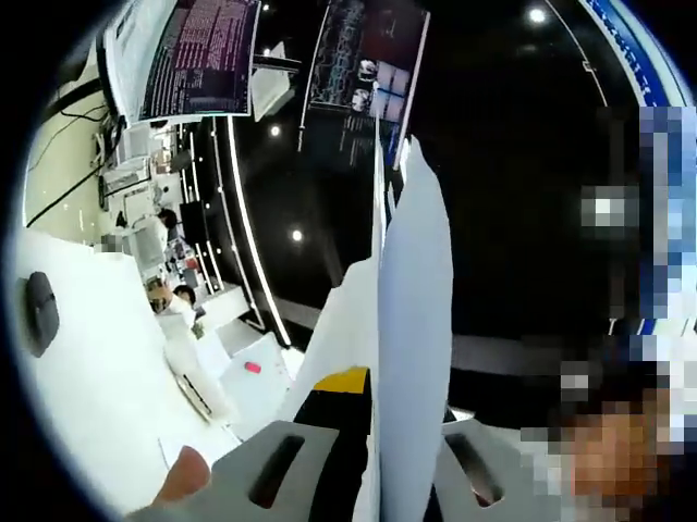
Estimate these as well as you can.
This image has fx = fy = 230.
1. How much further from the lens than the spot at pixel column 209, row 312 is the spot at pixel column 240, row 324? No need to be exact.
By about 3 feet.
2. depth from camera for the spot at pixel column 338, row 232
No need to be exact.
That's 9 feet.
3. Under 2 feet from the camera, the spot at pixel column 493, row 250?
no
